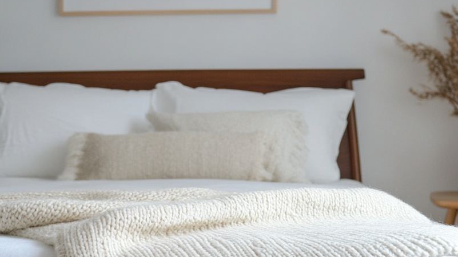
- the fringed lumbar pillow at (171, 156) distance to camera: 3.54 metres
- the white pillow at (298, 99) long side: 0.72 metres
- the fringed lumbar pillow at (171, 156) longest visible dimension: 0.71 metres
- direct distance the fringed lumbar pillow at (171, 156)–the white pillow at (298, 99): 0.66 metres
